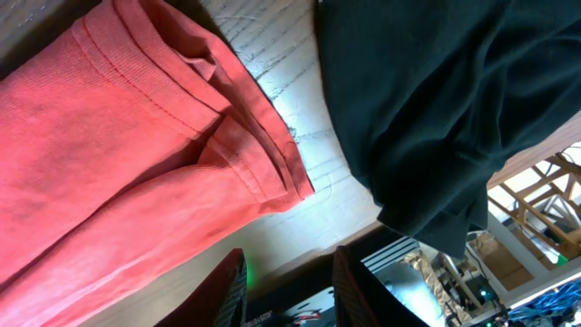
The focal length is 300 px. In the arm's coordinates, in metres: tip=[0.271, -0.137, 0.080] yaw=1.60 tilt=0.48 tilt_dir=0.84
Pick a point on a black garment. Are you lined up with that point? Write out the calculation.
Black garment: at (450, 73)
Where the gripper would land: (237, 143)
Error right in the picture: about 0.114 m
Error up in the picture: about 0.020 m
Picture right, in the arm's axes = (cos(yaw), sin(yaw)) = (cos(1.60), sin(1.60)) = (-0.029, 1.000)
Picture up, in the arm's axes = (-sin(yaw), cos(yaw)) = (-1.000, -0.029)
Move = error right * picture right + error up * picture up = 0.114 * (-0.029, 1.000) + 0.020 * (-1.000, -0.029) = (-0.023, 0.113) m
New position = tip + move = (0.271, -0.137) + (-0.023, 0.113) = (0.248, -0.024) m
Distance to move = sqrt((-0.023)^2 + 0.113^2) = 0.115 m
Lined up (within 0.02 m)? 0.115 >= 0.02, so no
